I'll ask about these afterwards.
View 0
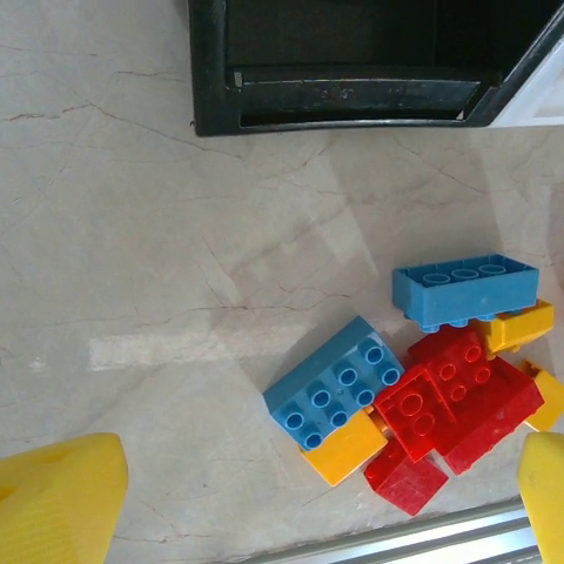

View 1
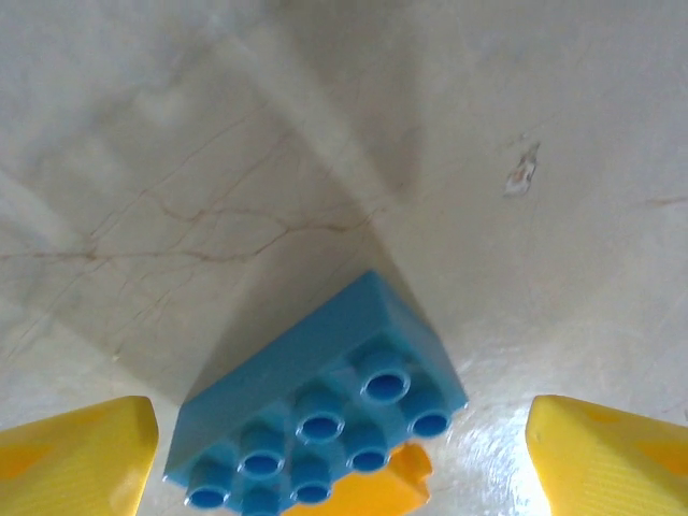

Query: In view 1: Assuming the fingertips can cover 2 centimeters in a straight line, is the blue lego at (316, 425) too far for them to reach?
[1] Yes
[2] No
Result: 2
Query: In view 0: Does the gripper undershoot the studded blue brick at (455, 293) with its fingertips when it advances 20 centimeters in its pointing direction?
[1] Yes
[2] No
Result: 2
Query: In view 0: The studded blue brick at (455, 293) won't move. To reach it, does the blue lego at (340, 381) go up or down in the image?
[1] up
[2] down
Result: 1
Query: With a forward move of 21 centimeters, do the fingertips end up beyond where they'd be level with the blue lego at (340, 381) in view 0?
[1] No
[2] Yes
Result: 2
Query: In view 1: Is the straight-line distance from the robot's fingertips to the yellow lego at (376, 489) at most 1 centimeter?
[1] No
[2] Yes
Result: 1
